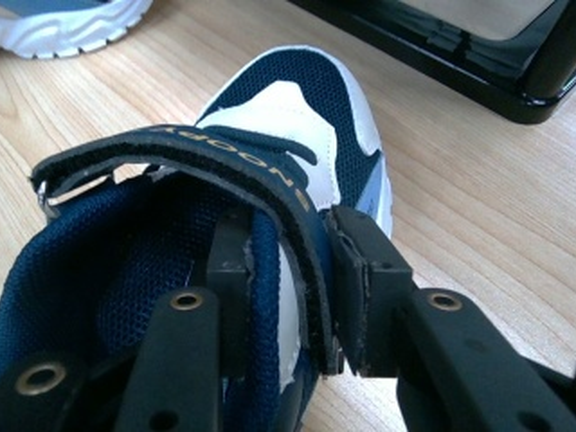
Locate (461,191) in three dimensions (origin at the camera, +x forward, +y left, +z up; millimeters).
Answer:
(185, -79, 11)

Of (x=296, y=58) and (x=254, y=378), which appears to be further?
(x=296, y=58)

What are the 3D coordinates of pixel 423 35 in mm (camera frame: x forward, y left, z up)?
(220, -74, 99)

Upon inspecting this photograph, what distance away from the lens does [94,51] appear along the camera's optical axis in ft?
0.829

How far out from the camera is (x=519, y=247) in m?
0.171

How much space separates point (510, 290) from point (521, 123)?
0.089 m

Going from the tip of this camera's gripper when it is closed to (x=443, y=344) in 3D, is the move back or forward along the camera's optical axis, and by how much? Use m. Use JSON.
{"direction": "back", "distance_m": 0.051}

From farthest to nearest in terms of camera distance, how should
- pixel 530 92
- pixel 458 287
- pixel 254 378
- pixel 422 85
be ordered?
pixel 422 85, pixel 530 92, pixel 458 287, pixel 254 378

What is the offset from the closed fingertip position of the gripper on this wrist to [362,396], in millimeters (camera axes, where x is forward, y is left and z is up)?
(33, -27, -60)

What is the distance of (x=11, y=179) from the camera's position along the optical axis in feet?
0.674

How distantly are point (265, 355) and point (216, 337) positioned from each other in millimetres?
20

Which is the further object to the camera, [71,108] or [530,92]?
[71,108]

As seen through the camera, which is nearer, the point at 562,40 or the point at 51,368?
the point at 51,368

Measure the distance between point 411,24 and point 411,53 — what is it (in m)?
0.019

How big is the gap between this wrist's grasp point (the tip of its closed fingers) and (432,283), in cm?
8.2

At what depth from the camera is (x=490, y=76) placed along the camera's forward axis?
201 mm

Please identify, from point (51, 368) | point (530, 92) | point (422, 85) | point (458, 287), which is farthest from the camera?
point (422, 85)

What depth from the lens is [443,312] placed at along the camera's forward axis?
0.071 metres

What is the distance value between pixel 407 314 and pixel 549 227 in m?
0.134

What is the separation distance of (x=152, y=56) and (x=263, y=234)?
0.209m

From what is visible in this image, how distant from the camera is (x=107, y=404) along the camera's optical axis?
0.062 metres

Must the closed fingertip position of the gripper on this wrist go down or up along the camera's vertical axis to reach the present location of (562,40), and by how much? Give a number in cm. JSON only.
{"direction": "up", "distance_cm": 7.8}

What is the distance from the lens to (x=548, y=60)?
0.177 metres

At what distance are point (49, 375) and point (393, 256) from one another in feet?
0.213

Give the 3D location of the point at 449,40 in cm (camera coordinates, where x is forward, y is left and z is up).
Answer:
(21.6, -8.6, 9.4)

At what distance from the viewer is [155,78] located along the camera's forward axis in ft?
0.774

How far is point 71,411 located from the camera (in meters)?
0.051
